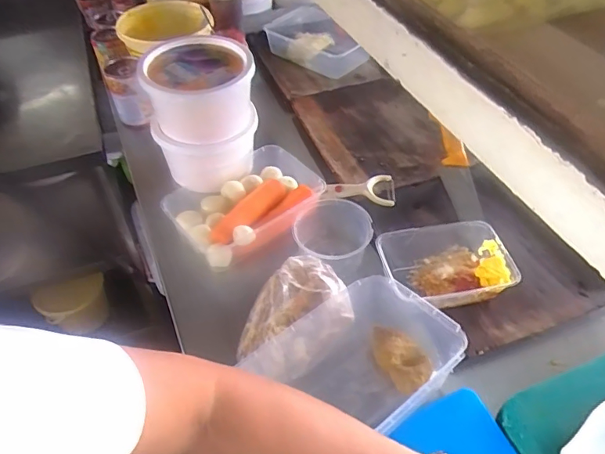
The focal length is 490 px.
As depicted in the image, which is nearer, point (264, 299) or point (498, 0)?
point (498, 0)

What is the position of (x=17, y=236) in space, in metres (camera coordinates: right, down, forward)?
(-0.639, 0.022, 1.111)

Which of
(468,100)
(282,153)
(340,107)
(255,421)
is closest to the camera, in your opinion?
(468,100)

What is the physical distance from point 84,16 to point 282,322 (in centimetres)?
99.0

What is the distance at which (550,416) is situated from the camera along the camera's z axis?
55.2 cm

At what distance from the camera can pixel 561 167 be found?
6.03 inches

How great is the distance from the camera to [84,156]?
91.1cm

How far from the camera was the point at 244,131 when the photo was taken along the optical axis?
782 mm

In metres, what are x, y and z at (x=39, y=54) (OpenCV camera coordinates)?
(-0.589, -0.386, 1.108)

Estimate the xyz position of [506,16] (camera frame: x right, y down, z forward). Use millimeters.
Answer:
(79, -82, 192)

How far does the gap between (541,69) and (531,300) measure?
590 millimetres

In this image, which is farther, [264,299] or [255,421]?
[264,299]

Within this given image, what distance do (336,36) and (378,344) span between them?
795 millimetres

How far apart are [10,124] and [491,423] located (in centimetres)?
96.1

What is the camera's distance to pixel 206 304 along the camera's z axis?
0.737 meters

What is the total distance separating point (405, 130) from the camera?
37.56 inches

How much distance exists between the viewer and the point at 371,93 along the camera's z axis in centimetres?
104.6

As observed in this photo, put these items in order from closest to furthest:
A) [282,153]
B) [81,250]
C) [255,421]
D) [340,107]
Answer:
1. [255,421]
2. [282,153]
3. [340,107]
4. [81,250]

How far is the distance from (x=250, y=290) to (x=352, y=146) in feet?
1.132

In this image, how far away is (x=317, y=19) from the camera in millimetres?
1216

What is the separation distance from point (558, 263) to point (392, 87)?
505 mm

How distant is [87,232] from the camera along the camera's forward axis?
3.827 feet

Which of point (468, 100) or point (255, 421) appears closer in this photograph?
point (468, 100)
